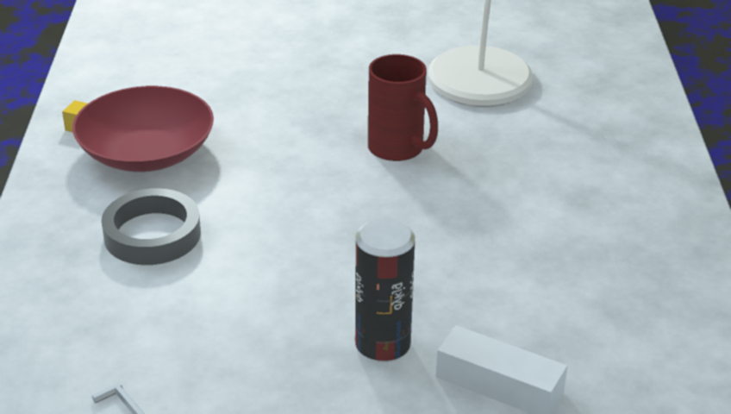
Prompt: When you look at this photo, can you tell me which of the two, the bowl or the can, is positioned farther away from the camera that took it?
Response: The bowl.

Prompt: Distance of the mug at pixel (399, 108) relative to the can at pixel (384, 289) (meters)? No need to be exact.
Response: 0.3m.

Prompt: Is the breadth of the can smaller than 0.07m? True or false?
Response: True.

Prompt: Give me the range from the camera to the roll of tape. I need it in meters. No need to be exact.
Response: 1.3m.

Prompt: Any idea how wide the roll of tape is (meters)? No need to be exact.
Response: 0.1m.

